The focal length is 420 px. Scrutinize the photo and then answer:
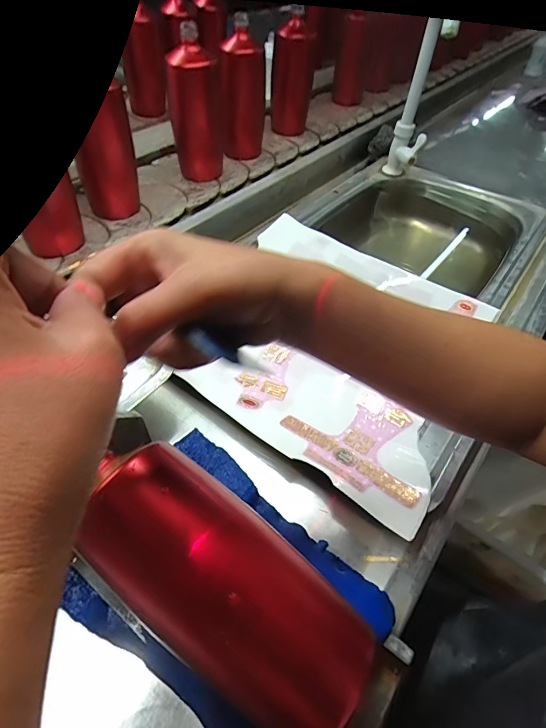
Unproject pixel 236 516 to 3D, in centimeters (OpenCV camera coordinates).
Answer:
(-2.2, 9.0, 24.6)

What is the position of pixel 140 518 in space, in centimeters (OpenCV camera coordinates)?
(-7.4, 8.7, 23.2)

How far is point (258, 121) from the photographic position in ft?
2.638

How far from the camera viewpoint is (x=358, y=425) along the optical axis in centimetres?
41.8

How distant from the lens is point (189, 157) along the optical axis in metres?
0.726

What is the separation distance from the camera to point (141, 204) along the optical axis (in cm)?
66.4

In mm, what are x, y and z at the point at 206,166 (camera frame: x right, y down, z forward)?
(-116, -345, 728)

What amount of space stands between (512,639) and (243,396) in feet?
0.971

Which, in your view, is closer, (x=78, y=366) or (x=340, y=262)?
(x=78, y=366)

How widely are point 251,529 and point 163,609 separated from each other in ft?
0.200

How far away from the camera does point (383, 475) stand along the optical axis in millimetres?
369

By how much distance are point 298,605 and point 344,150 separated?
33.01 inches

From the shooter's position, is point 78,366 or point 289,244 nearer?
point 78,366

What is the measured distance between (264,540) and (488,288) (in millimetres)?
519

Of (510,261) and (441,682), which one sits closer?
(441,682)

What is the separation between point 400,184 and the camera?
849 millimetres

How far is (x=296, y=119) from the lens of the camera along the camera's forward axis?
887mm

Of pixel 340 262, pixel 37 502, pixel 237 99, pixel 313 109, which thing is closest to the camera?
pixel 37 502

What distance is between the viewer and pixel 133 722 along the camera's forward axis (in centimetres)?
26.2

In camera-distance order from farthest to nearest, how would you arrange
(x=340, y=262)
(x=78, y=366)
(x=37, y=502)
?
(x=340, y=262), (x=78, y=366), (x=37, y=502)

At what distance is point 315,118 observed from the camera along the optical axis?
102.5cm

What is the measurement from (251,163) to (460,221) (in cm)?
44.1

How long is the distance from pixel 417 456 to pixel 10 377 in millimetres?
358
